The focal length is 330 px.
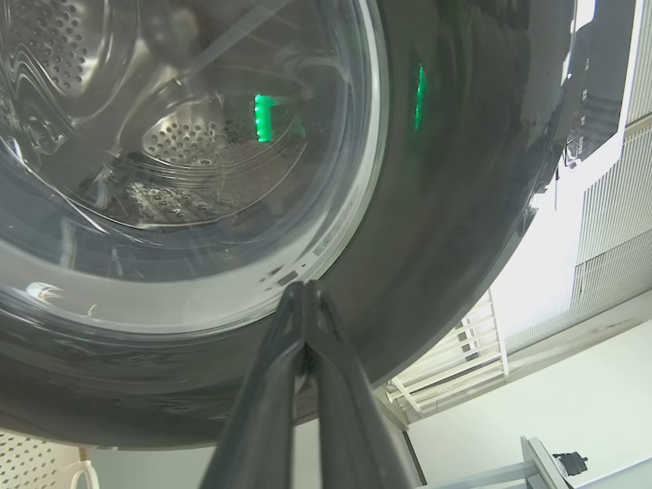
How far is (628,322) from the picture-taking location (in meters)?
1.644

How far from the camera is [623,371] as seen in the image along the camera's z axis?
1.580 m

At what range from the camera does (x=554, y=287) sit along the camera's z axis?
4.941 feet

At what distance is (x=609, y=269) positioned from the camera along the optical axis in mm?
1483

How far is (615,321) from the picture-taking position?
1677mm

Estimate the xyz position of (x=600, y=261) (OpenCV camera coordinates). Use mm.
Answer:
(1160, 70, 1427)

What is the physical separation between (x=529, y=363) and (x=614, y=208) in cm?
99.2

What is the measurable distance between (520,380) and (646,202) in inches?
42.53

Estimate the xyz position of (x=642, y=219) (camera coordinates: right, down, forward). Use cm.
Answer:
(121.8, -9.8, 128.7)

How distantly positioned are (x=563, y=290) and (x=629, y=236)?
0.335 m

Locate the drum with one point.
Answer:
(189,136)

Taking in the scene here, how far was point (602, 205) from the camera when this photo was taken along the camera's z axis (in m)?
1.200

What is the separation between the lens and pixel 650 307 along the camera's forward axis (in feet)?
5.305

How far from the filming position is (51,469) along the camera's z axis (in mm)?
353

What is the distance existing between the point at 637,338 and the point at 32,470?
2.215 m
